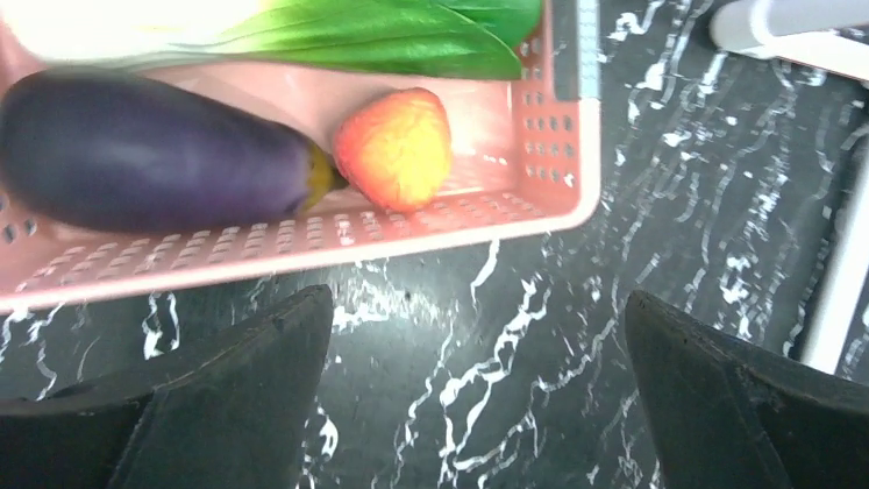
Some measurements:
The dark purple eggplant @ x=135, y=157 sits one hundred fifty-seven millimetres from the gripper's fingertips.
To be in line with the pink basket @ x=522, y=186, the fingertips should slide twenty-seven millimetres to the right.
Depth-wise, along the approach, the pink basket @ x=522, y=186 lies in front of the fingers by one hundred fifty millimetres.
